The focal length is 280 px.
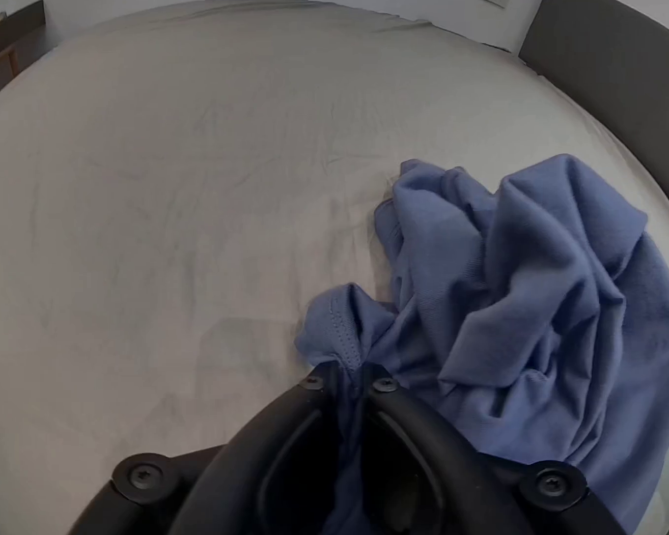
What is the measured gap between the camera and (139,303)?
0.451 feet

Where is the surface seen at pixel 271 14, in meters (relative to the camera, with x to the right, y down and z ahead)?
(-0.188, -0.676, 0.534)

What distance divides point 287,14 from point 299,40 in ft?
1.01

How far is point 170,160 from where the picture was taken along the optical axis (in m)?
0.20

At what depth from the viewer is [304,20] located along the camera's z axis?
508 mm

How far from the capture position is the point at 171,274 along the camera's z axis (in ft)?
0.49

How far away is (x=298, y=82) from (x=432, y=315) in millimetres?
316

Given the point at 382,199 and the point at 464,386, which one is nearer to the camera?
the point at 464,386

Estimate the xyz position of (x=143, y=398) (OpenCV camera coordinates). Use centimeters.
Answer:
(-9.8, 6.8, 11.3)

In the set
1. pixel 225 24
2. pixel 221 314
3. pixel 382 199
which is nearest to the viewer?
pixel 221 314

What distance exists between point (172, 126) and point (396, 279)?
0.809 ft

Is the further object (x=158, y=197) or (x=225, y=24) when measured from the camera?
(x=225, y=24)

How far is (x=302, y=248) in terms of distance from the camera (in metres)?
0.17

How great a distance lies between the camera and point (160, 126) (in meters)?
0.22

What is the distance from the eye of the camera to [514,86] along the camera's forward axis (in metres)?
0.49

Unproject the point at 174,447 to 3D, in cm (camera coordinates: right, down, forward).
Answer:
(-7.8, 8.8, 10.4)

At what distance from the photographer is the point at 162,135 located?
21.2 cm

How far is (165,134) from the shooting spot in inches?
8.38

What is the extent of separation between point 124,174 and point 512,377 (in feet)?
0.96

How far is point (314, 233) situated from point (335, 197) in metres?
0.04

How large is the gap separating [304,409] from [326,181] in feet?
0.55

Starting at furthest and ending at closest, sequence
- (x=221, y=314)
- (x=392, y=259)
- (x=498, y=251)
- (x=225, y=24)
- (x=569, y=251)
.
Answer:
(x=225, y=24) → (x=392, y=259) → (x=221, y=314) → (x=498, y=251) → (x=569, y=251)

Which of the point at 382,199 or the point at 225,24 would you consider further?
the point at 225,24
